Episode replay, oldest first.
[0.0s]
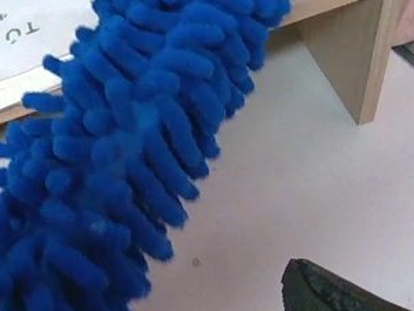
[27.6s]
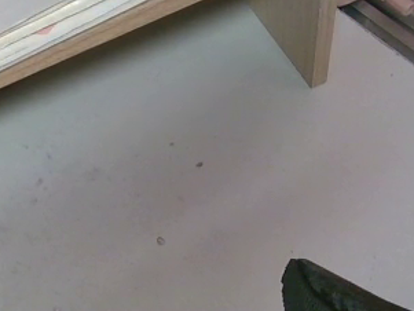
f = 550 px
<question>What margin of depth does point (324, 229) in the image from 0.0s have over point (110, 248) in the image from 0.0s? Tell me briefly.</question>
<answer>It's 20.8 centimetres farther away.</answer>
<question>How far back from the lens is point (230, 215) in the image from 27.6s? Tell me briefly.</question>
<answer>Roughly 34.6 centimetres from the viewpoint.</answer>
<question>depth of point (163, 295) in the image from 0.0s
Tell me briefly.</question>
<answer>Somewhere near 33.7 centimetres.</answer>
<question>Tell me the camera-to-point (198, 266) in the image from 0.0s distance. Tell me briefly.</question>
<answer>The camera is 34.7 centimetres from point (198, 266) in the image from 0.0s.</answer>
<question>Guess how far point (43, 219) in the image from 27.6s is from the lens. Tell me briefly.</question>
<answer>Looks like 35.5 centimetres.</answer>
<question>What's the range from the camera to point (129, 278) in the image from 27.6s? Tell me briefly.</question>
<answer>Estimated at 32.7 centimetres.</answer>
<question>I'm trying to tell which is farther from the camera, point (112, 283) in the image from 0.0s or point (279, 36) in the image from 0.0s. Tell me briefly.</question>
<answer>That's point (279, 36) in the image from 0.0s.</answer>
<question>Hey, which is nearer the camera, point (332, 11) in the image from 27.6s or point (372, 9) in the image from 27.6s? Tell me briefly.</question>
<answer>That would be point (332, 11) in the image from 27.6s.</answer>
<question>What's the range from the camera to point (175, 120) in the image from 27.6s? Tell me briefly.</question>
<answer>Approximately 39.0 centimetres.</answer>
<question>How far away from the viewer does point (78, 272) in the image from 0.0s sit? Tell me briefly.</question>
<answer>Looks like 14.0 centimetres.</answer>
